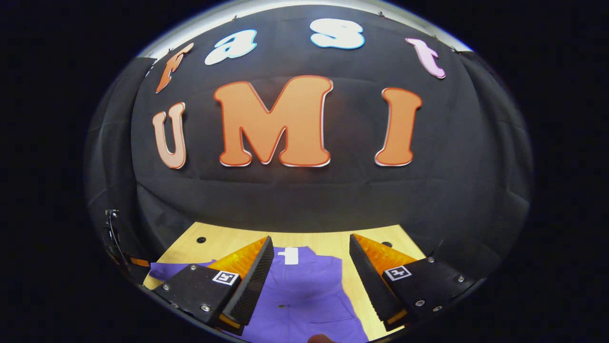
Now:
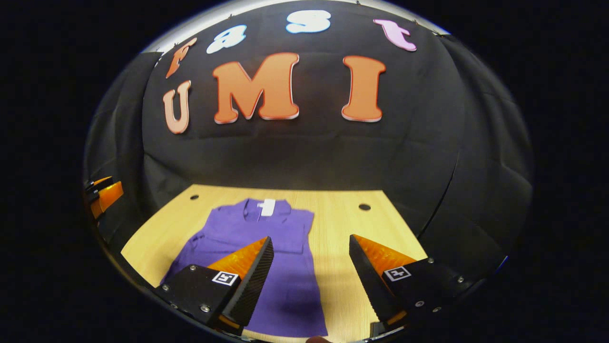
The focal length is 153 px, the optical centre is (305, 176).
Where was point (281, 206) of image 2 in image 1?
[306, 254]
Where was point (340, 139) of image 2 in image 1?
[369, 185]
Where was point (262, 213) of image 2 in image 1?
[286, 262]
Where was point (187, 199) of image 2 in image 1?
[194, 241]
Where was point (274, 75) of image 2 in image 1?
[300, 107]
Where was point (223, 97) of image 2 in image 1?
[230, 132]
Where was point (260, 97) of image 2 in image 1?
[281, 137]
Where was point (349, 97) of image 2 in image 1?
[385, 140]
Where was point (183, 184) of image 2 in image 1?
[185, 220]
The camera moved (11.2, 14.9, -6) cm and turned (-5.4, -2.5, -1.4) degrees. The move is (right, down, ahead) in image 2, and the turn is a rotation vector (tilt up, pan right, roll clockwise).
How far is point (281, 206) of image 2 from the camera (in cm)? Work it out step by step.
Match in image 1: (306, 254)
Lens distortion: too large to triangulate
Estimated depth ~ 57.8 cm
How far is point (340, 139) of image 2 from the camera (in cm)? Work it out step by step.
Match in image 1: (369, 185)
Lens distortion: too large to triangulate
Estimated depth ~ 54.6 cm
